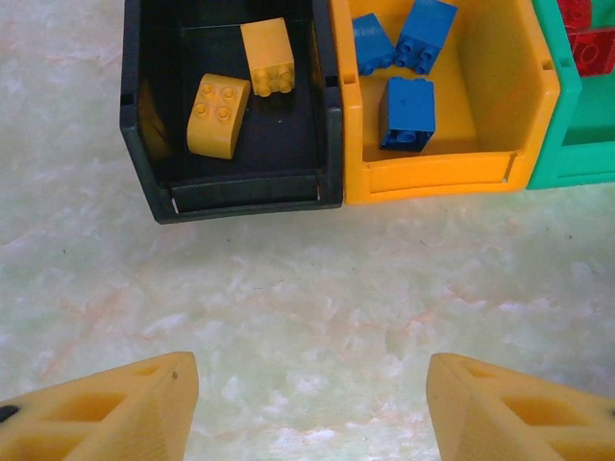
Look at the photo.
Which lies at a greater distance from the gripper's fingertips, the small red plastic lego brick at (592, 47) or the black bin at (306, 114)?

The small red plastic lego brick.

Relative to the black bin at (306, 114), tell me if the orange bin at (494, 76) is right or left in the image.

Right.

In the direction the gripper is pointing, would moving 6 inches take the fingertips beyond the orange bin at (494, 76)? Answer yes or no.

No.

